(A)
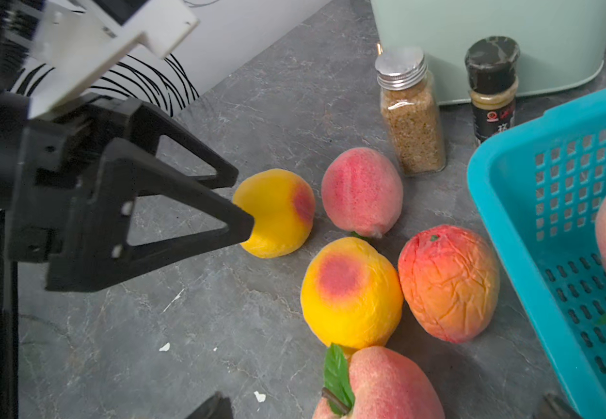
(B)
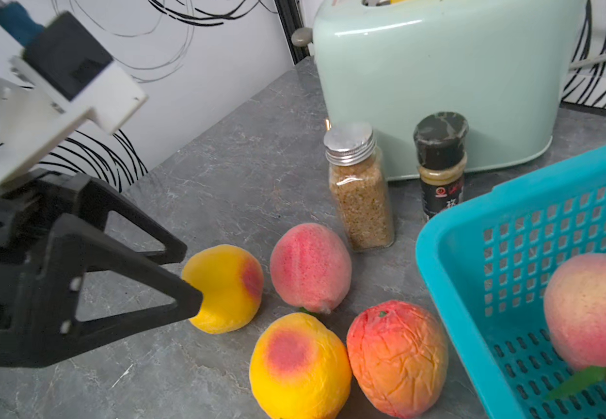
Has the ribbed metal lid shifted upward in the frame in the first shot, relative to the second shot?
yes
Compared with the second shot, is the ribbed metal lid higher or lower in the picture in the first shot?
higher
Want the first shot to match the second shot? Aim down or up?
up
